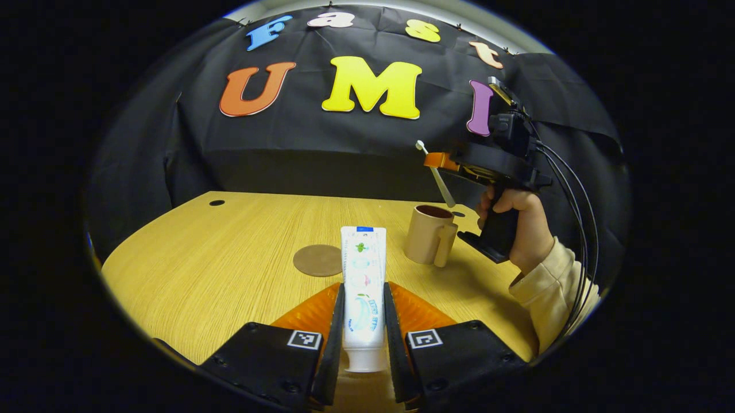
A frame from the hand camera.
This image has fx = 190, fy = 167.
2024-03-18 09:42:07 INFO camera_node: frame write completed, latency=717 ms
Query: What distance is there between the toothpaste tube at [363, 287] and the tan cup at [428, 235], in mm?
Result: 182 millimeters
Query: Which one's further back, pixel [301, 183] or the desktop at [229, 269]?
Result: Pixel [301, 183]
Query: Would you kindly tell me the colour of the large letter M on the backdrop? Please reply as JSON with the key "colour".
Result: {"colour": "yellow"}
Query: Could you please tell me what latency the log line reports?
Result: The reported latency is 717 ms.
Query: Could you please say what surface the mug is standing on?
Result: The mug is standing on a light wooden table.
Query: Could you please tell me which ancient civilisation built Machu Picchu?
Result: The Inca
Query: Please tell me the depth of pixel [453, 292] as seen from the camera. (Unit: mm)
Result: 220 millimeters
Query: Between the round brown coaster at [317, 260] and pixel [310, 137], which is nearer the lens?
Result: The round brown coaster at [317, 260]
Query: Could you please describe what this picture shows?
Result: A gripper holds a white tube above a wooden table with a mug and a round coaster, while a person's hand holds another gripping device with a toothbrush, in front of a black cloth with colourful letters.
